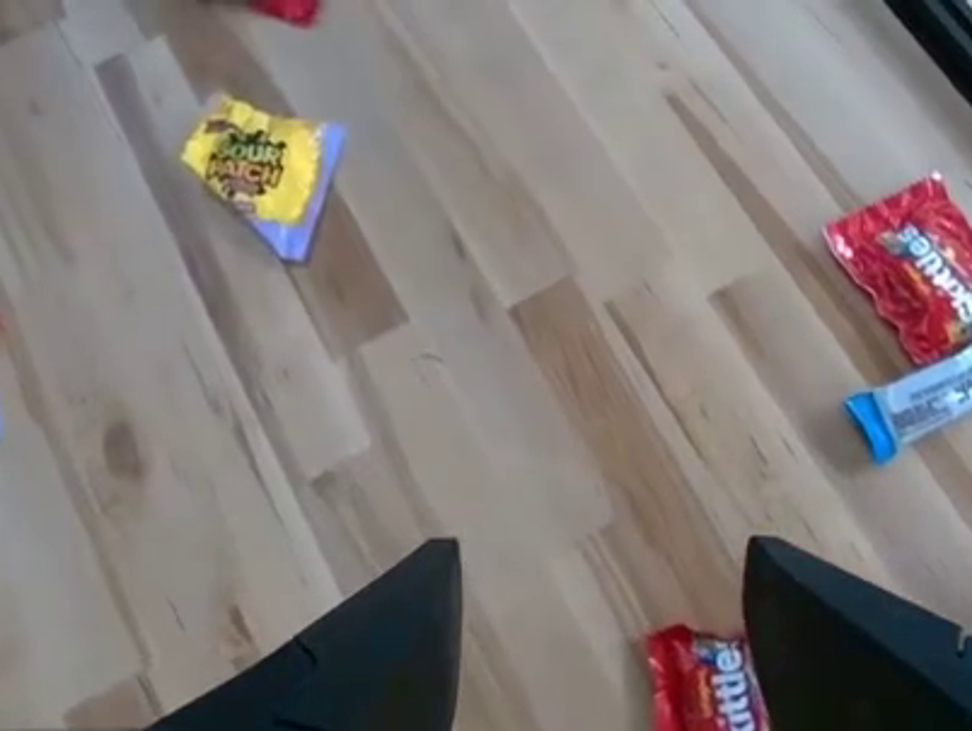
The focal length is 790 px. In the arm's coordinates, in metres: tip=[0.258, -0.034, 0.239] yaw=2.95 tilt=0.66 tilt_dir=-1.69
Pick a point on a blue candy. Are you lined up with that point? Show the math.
Blue candy: at (939, 390)
Spot straight below the gripper: (597, 644)
Error right in the image ≈ 0.160 m
Error up in the image ≈ 0.111 m
Image right, in the arm's axes = (cos(yaw), sin(yaw)) = (cos(2.95), sin(2.95)) = (-0.982, 0.190)
Image up, in the arm's axes = (-sin(yaw), cos(yaw)) = (-0.190, -0.982)
Move = error right × image right + error up × image up = 0.160 × (-0.982, 0.190) + 0.111 × (-0.190, -0.982) = (-0.178, -0.079) m
New position = tip + move = (0.258, -0.034) + (-0.178, -0.079) = (0.080, -0.113) m
Distance to move = √((-0.178)² + (-0.079)²) = 0.195 m
Lined up (within 0.02 m)? 0.195 ≥ 0.02, so no
